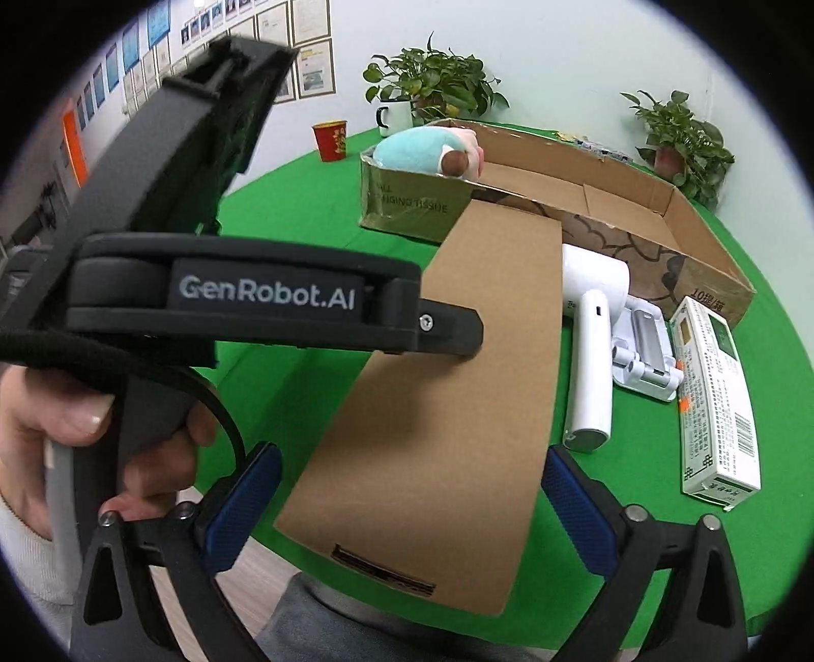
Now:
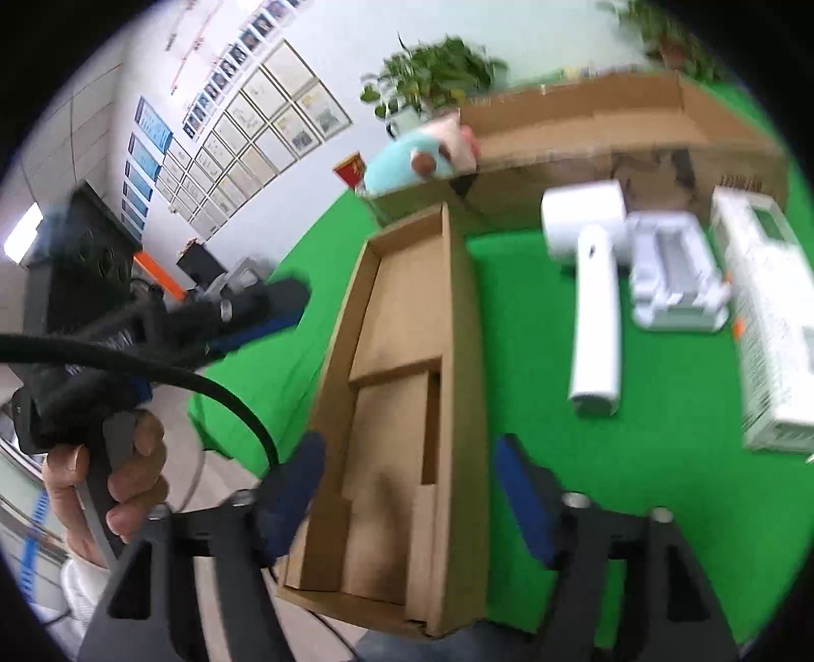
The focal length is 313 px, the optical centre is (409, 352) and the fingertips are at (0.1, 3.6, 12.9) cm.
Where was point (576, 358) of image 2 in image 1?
[583, 397]
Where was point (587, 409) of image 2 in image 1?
[578, 441]
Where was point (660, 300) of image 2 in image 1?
[637, 368]
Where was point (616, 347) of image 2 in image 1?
[610, 397]
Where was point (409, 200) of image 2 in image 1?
[422, 189]
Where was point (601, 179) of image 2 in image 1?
[606, 250]
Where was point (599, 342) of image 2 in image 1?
[601, 391]
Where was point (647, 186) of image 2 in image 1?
[640, 272]
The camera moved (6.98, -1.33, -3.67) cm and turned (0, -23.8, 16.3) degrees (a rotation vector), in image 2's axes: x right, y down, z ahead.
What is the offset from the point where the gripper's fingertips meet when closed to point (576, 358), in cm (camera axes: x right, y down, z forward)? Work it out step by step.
Match in image 1: (583, 397)
Lens distortion: large, but it has little effect on this depth
Corrected for the turn = (583, 397) rotated by (0, 23.8, -16.3) degrees = (831, 319)
Disparity in x = 831 - 576 = 255 px
Pixels from centre = 831 - 409 = 422 px
Depth = (focal length · move right - pixels from centre · move ahead) / disparity = (313 · 6.98 - 422 · (-3.67)) / 255 = (2184.74 - (-1548.74)) / 255 = 3733.48 / 255 = 14.6 cm
Right of the camera ≈ 8.7 cm
Down from the camera ≈ 0.3 cm
From the fingertips = (right, down, depth) - fingertips = (8.7, 0.3, 14.6) - (0.1, 3.6, 12.9) = (8.6, -3.3, 1.7) cm
If I closed now, would that point be between the fingertips? no
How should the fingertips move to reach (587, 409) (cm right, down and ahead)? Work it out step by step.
Match in image 1: (578, 441)
Lens distortion: too large to triangulate
Depth ≈ 13.6 cm
Right of the camera ≈ 8.9 cm
Down from the camera ≈ 2.8 cm
From the fingertips = (right, down, depth) - fingertips = (8.9, 2.8, 13.6) - (0.1, 3.6, 12.9) = (8.8, -0.8, 0.7) cm
If I closed now, would that point be between the fingertips? no
